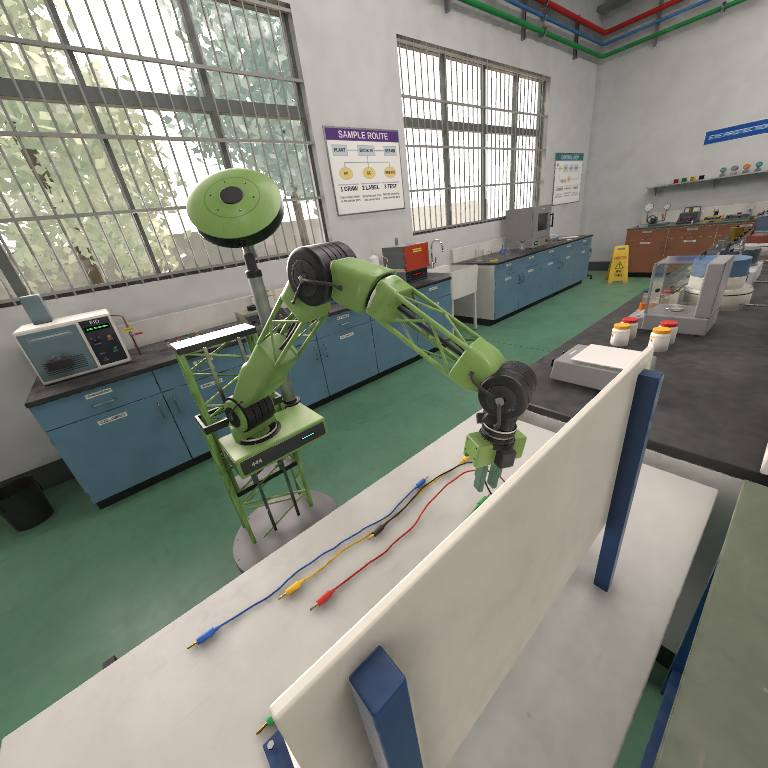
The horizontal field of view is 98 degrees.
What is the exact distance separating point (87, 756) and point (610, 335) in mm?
2050

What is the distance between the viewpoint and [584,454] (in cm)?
38.1

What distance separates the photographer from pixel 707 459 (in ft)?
2.691

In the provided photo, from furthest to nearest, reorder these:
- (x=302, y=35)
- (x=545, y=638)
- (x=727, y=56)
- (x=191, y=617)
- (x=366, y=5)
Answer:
(x=727, y=56) > (x=366, y=5) > (x=302, y=35) > (x=191, y=617) > (x=545, y=638)

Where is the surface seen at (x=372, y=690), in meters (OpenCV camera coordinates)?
(-0.006, 0.165, 0.179)

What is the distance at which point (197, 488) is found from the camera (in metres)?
2.310

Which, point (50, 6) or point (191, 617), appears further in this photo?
point (50, 6)

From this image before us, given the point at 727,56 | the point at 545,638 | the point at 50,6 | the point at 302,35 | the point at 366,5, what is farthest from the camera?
the point at 727,56

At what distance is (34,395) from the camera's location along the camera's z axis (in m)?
1.910

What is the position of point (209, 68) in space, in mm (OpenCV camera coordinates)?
(-1329, -2403, 2543)

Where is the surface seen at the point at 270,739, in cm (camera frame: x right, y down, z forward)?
(-16.7, 52.4, 49.2)

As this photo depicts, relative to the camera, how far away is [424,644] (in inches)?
9.41

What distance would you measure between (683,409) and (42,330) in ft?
10.101

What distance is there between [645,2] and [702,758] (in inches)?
354.84

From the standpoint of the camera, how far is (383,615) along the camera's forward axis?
19.5 cm

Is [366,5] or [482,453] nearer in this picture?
[482,453]

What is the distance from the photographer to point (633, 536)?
712 millimetres

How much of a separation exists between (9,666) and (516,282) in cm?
544.3

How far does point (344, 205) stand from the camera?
3507 millimetres

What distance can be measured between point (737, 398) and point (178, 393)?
279.8 cm

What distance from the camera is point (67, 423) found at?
1.956m

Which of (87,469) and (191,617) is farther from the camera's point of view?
(87,469)

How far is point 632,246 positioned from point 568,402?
670.5 centimetres
